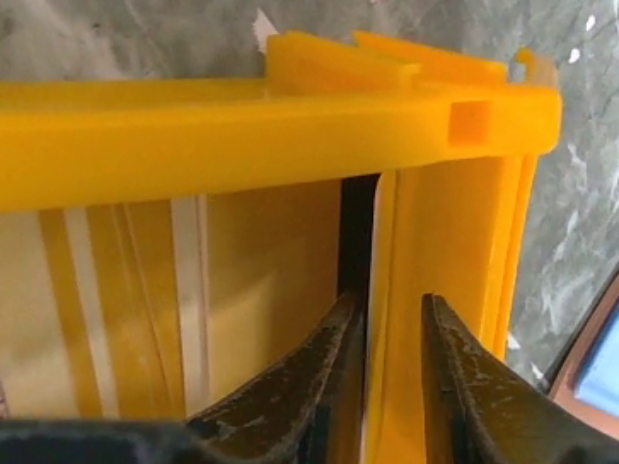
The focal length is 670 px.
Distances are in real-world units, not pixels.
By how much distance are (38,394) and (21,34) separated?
7.5cm

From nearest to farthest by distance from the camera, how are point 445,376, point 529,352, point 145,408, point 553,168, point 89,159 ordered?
point 89,159
point 445,376
point 145,408
point 553,168
point 529,352

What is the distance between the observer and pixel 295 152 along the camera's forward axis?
3.40 inches

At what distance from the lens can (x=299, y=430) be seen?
7.6cm

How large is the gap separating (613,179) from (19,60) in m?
0.179

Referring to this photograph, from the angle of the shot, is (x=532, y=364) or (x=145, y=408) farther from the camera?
(x=532, y=364)

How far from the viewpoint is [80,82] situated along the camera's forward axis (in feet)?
0.473

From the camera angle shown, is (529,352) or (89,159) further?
(529,352)

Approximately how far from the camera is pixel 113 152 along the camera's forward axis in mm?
77

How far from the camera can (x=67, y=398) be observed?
0.510 ft

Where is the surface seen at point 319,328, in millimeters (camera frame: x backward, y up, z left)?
(-117, -17, -2)

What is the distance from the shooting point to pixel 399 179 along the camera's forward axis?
0.150m

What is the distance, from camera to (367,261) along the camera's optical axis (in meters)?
0.164

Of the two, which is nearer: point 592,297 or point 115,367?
point 115,367

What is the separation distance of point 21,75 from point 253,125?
0.262ft

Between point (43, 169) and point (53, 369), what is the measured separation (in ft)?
0.292

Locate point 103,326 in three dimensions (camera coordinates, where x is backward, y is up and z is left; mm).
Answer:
(-153, -21, 44)

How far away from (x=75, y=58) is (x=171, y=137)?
77mm

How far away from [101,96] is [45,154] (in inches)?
2.53

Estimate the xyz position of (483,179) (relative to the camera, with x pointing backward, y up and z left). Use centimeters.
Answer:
(-13.1, 1.0, -3.5)

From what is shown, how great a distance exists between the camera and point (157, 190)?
0.081m

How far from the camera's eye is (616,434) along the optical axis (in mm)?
259

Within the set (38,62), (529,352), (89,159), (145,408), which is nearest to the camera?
(89,159)
